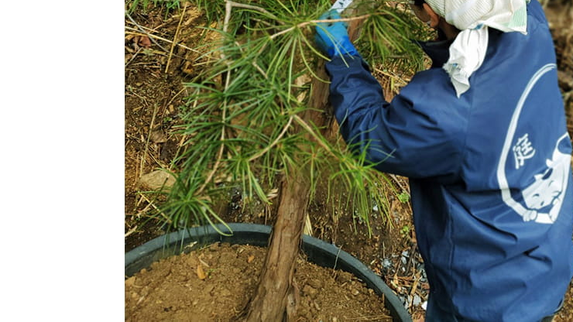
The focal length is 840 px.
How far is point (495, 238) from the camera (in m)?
1.751
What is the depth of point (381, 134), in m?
1.609
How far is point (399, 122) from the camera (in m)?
1.602
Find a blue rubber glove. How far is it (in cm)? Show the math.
Location: (333, 36)
Edge pixels: (321, 15), (344, 54)
Apparent size = sqrt((344 - 321)^2 + (54 - 15)^2) = 45 px
Physical size: about 8.9 cm
Depth = focal length * physical size / apparent size = 840 * 8.9 / 45 = 166.1 cm
